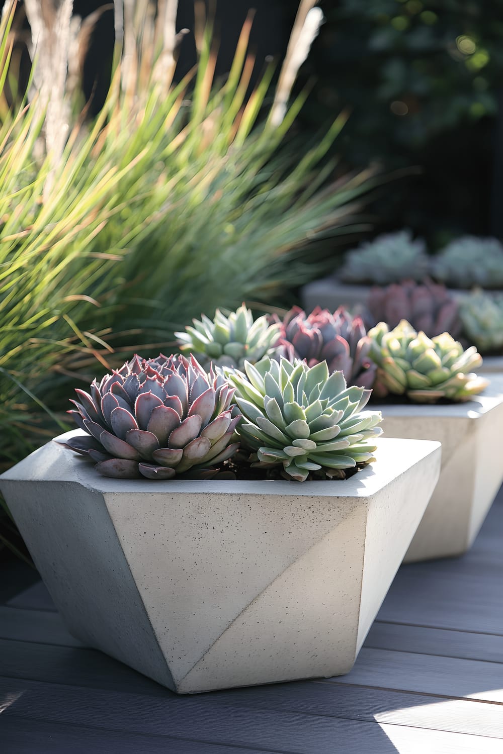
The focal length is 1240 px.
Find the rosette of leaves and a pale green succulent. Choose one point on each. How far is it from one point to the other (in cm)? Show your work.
Rosette of leaves: at (157, 420), depth ≈ 115.2 cm
Pale green succulent: at (304, 417), depth ≈ 117.3 cm
Difference across the image ≈ 13.7 cm
Depth difference = 117.3 − 115.2 = 2.1 cm
Straight-line distance = √(difference across the image² + depth difference²) = √(13.7² + 2.1²) = 13.9 cm
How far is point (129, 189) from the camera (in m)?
1.545
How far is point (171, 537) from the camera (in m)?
1.144
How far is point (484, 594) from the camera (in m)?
1.435
